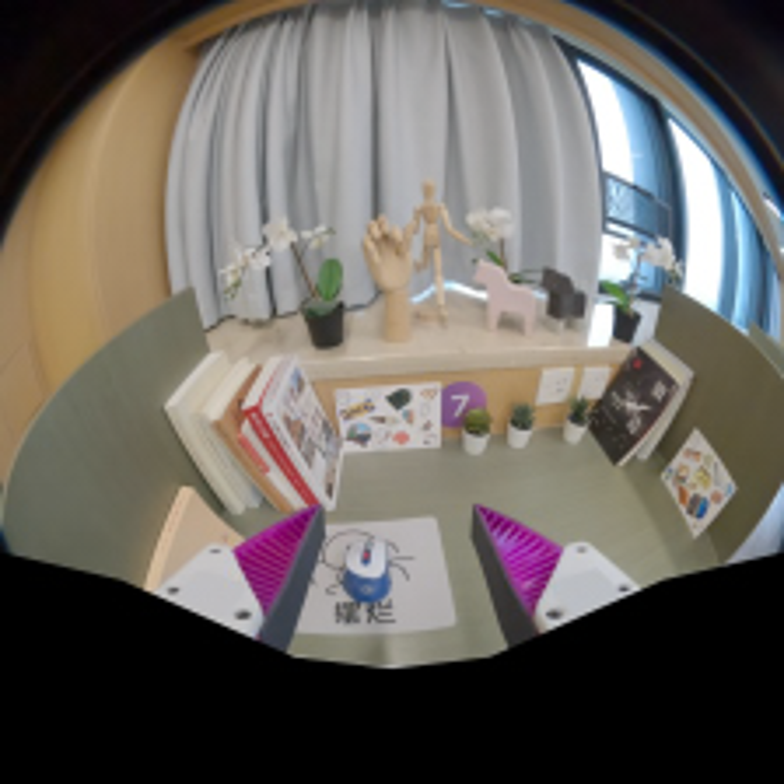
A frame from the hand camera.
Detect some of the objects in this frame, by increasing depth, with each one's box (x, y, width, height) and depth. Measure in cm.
- book: [144, 486, 101, 106], 35.1 cm
- white mouse pad: [298, 518, 157, 116], 37.3 cm
- blue and white computer mouse: [343, 539, 49, 63], 37.6 cm
- book: [203, 364, 101, 150], 40.8 cm
- book: [245, 357, 98, 154], 45.4 cm
- book: [164, 350, 81, 164], 49.4 cm
- wooden hand model: [364, 217, 49, 126], 51.6 cm
- book: [588, 346, 91, 120], 51.8 cm
- potted white orchid: [220, 217, 123, 129], 56.0 cm
- wooden mannequin figure: [406, 178, 66, 144], 57.0 cm
- pink horse figurine: [472, 259, 64, 73], 59.5 cm
- small potted plant: [564, 396, 24, 48], 59.7 cm
- small potted plant: [462, 410, 32, 45], 60.4 cm
- small potted plant: [508, 402, 28, 46], 61.9 cm
- purple round sign: [441, 382, 45, 45], 62.2 cm
- sticker sheet: [336, 382, 105, 70], 62.3 cm

